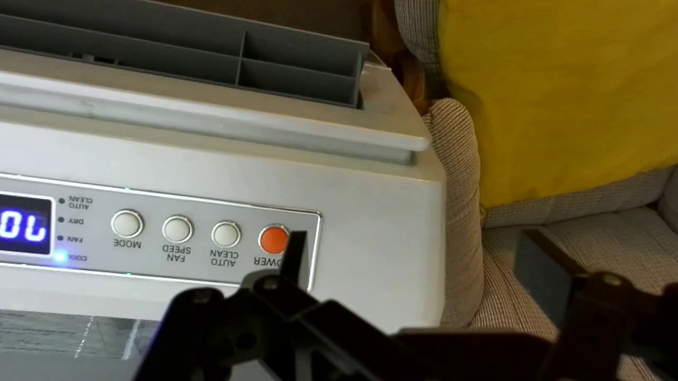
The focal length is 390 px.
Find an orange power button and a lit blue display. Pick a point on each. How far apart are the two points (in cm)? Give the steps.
Orange power button: at (274, 240), depth ≈ 22.1 cm
Lit blue display: at (24, 224), depth ≈ 20.2 cm
Gap in the image plane ≈ 12.7 cm
Depth gap = 22.1 − 20.2 = 1.9 cm
Distance = √(gap in the image plane² + depth gap²) = √(12.7² + 1.9²) = 12.8 cm
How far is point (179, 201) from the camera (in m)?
0.21
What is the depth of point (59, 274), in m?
0.21
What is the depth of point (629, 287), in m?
0.11
